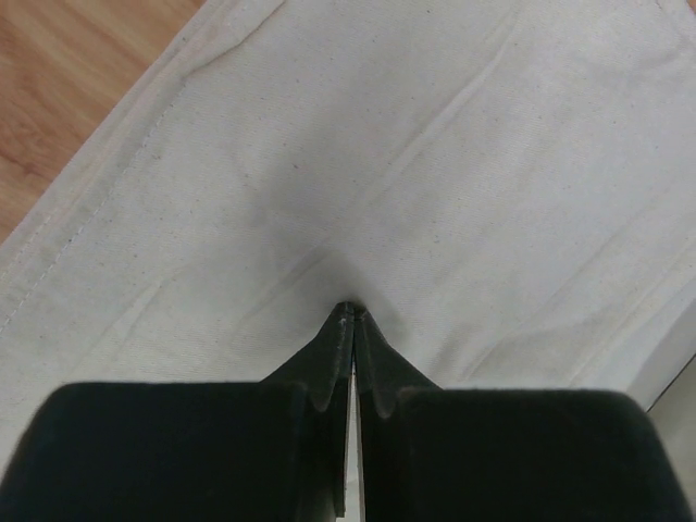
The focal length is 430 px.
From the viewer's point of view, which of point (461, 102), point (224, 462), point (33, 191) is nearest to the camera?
point (224, 462)

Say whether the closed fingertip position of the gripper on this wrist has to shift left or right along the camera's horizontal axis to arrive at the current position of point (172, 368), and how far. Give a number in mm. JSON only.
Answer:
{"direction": "left", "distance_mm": 60}

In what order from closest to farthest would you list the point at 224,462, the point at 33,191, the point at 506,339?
the point at 224,462 < the point at 33,191 < the point at 506,339

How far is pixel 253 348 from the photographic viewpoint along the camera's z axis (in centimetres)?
14.5

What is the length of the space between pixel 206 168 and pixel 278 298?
1.87 inches

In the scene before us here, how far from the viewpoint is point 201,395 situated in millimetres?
34

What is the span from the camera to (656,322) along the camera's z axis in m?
0.184

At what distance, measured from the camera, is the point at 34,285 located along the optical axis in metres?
0.125

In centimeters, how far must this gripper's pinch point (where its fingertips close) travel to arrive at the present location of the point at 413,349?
2.8

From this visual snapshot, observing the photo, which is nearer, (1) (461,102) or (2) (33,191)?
(2) (33,191)

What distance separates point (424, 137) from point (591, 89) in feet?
0.215

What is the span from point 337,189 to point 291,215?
1.7 cm

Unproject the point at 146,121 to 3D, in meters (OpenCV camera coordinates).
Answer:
(-0.060, -0.041, 0.121)

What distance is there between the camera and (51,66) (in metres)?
0.113

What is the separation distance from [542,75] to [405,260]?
0.260 ft

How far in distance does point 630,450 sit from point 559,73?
149 millimetres

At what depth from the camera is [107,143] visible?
120 mm

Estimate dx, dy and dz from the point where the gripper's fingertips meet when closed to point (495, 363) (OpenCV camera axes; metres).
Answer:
(0.057, 0.021, 0.021)

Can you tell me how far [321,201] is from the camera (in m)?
0.138

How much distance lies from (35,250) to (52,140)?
0.032 meters

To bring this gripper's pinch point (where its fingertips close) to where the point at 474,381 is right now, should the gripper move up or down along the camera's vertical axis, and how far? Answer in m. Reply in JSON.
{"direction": "down", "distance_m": 0.028}

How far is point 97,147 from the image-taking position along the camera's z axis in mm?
120

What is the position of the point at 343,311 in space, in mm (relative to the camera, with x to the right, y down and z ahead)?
(-4, 15, 137)

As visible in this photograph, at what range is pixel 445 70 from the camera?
137mm

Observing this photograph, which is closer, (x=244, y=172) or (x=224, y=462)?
(x=224, y=462)

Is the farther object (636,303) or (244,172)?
(636,303)

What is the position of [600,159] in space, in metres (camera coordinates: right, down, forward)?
(0.093, -0.040, 0.158)
